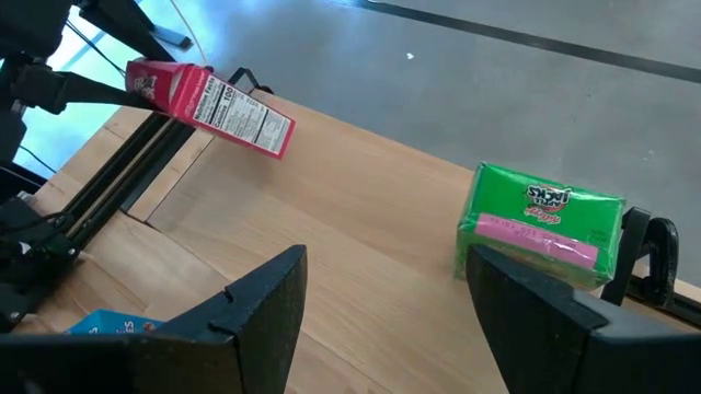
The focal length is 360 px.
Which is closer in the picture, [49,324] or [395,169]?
[395,169]

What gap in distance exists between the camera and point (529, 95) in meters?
1.552

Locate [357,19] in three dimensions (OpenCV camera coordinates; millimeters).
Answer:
(-2, -1012, 2005)

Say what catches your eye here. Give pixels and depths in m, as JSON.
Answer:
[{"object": "green box", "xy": [542, 222], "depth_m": 0.172}]

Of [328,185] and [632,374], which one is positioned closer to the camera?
[632,374]

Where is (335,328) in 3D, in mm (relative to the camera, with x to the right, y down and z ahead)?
(-18, 107, 288)

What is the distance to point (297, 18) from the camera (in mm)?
2123

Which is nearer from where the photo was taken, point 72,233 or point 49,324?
point 49,324

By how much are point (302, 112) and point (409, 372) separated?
28.0 centimetres

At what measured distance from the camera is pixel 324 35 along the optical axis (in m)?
2.000

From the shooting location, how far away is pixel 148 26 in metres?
2.347

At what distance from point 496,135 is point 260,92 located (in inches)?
50.78

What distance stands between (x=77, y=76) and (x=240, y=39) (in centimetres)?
216.3

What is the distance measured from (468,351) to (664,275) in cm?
25.2

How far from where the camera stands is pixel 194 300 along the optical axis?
48.5 centimetres

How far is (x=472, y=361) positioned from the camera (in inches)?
10.18

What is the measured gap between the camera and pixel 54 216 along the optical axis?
0.566m

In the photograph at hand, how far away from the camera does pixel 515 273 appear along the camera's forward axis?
0.269 ft
